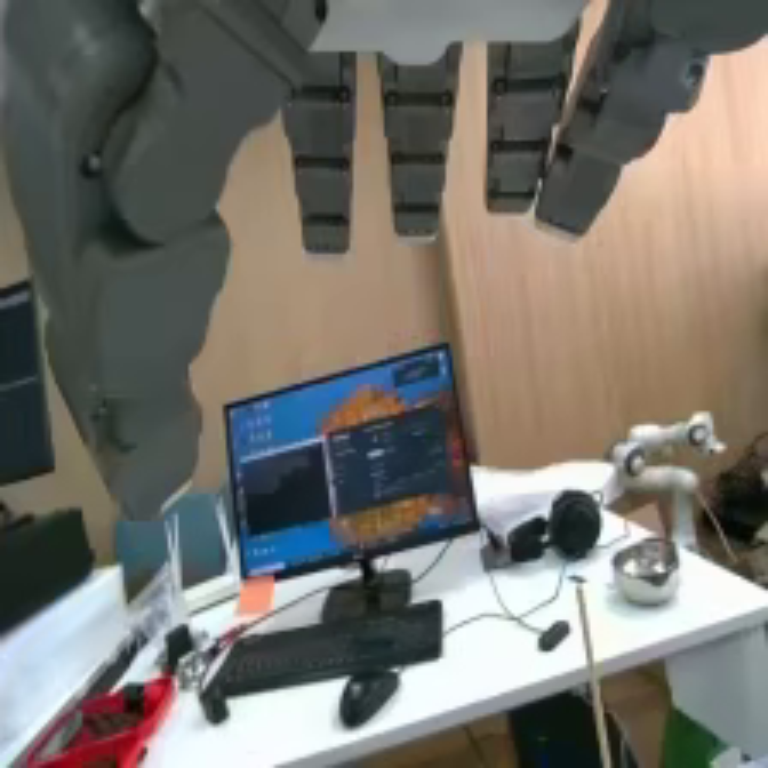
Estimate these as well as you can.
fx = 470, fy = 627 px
**Question:** In a smallest-to-largest lineup, would putting the metal bowl @ (646, 570) before the monitor be a mistake? Format: JSON
**Answer:** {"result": "no"}

**Question:** Pushing the metal bowl @ (646, 570) rightward: does that bring it nearer the image centre? Format: JSON
**Answer:** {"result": "no"}

**Question:** If the metal bowl @ (646, 570) were used as a stand-in for the size of the monitor, would that overestimate or underestimate the size of the monitor? Format: JSON
**Answer:** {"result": "underestimate"}

**Question:** If you cut the picture in two and binned the half with the metal bowl @ (646, 570), which half, left or right, did you bin? Format: JSON
**Answer:** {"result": "right"}

